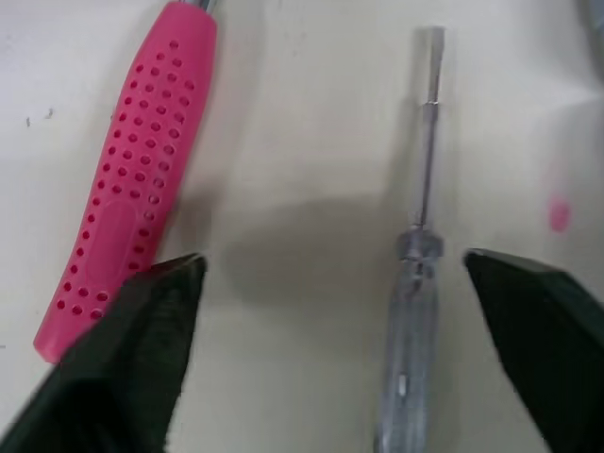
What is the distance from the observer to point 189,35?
104 mm

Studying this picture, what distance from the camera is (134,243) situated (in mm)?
101

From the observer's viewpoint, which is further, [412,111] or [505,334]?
[412,111]

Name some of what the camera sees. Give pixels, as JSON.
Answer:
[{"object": "clear-handled screwdriver", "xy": [415, 265]}]

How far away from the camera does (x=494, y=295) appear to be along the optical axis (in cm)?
8.5

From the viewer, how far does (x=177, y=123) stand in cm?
10.3

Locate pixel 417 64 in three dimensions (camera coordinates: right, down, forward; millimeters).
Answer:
(33, -49, 110)

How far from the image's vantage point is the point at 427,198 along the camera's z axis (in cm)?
10.8

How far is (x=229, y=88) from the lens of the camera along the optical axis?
111 mm

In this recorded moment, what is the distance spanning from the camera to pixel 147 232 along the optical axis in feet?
0.340

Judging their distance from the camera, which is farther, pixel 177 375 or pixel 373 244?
pixel 373 244

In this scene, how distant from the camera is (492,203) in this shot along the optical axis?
0.354 feet

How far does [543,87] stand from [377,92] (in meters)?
0.049

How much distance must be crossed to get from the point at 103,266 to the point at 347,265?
0.067m

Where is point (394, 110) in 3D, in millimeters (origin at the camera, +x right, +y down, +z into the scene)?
(26, -35, 110)

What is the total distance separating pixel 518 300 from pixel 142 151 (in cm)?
10.0

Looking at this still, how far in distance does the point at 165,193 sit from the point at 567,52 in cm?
12.5
